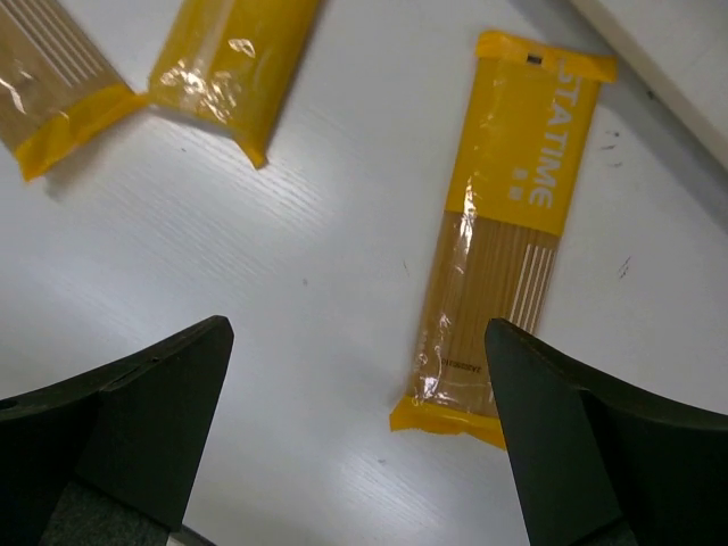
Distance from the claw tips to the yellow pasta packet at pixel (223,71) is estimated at 22.3 cm.
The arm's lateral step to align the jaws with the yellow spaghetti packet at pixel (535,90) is 11.1 cm to the right.
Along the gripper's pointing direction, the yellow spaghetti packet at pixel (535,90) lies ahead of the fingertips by 19.9 cm.
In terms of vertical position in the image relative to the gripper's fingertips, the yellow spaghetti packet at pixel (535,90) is further up.
